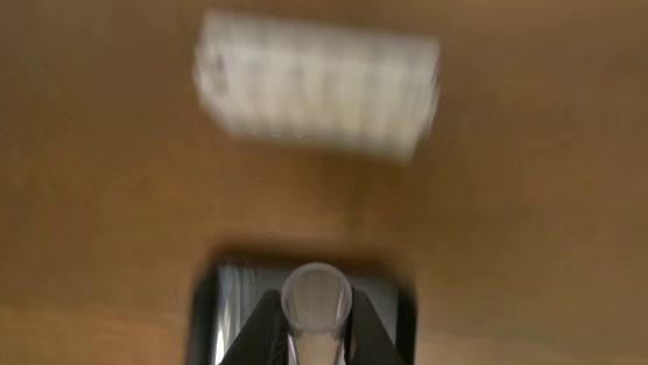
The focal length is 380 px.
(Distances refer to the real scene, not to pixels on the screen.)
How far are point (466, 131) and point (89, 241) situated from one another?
0.40m

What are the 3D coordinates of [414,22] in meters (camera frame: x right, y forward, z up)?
(0.096, 0.409, 0.169)

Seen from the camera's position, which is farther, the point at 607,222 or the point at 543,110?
the point at 543,110

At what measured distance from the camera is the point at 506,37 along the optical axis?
0.40 m

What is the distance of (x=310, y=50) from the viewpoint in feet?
1.01

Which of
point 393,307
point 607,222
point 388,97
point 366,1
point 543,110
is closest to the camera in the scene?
point 388,97

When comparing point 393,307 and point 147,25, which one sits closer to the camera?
point 393,307

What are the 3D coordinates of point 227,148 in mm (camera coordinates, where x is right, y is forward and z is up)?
(-99, 391, 35)

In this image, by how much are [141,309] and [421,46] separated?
1.269 ft

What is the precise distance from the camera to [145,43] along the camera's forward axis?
1.392 feet

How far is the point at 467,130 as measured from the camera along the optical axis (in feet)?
1.25

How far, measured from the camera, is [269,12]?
16.63 inches

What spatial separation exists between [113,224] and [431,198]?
31.9 centimetres

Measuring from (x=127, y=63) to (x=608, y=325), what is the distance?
1.780 feet

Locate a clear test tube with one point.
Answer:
(316, 297)

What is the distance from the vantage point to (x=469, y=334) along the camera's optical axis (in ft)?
1.11

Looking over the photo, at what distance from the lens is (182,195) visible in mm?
383

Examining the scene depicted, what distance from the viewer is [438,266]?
35.2 cm
